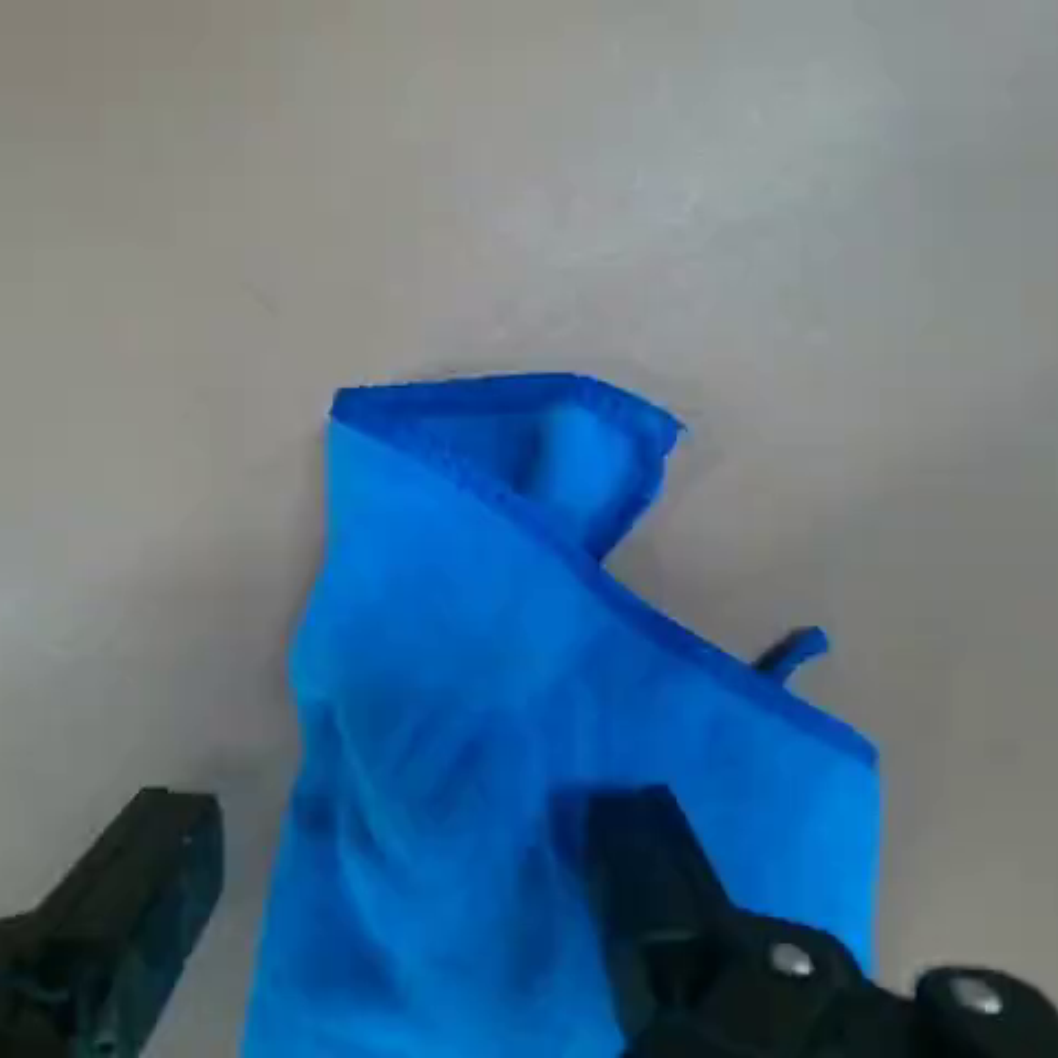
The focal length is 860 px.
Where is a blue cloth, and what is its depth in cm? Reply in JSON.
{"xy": [547, 728], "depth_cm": 15.9}
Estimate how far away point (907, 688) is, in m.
0.20
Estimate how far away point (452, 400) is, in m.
0.17
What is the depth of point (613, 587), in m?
0.17
